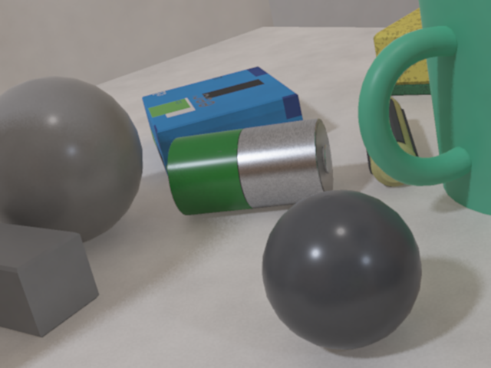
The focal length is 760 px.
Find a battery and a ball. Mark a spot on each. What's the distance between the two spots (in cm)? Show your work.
Battery: pixel (250, 167), depth ≈ 29.4 cm
Ball: pixel (341, 269), depth ≈ 18.5 cm
Offset in the image plane ≈ 3.5 cm
Depth offset = 29.4 - 18.5 = 10.9 cm
Straight-line distance = sqrt(offset in the image plane^2 + depth offset^2) = sqrt(3.5^2 + 10.9^2) = 11.4 cm
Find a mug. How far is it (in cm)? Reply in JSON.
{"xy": [451, 101], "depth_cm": 26.0}
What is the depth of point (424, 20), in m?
0.26
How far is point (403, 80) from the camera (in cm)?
41.2
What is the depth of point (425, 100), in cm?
40.1
